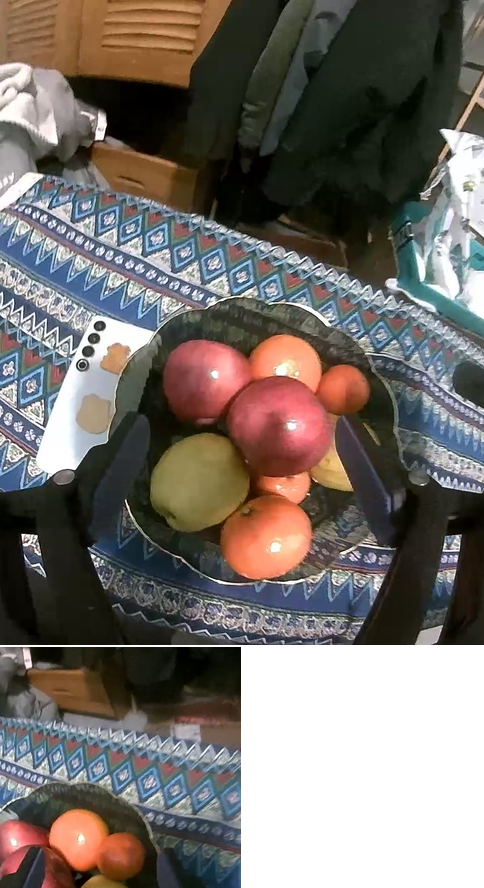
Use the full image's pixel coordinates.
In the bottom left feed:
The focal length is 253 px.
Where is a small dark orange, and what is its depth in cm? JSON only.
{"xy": [121, 855], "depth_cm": 22.6}
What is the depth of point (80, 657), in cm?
52.7
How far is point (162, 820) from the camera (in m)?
0.28
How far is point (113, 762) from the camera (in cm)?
33.5
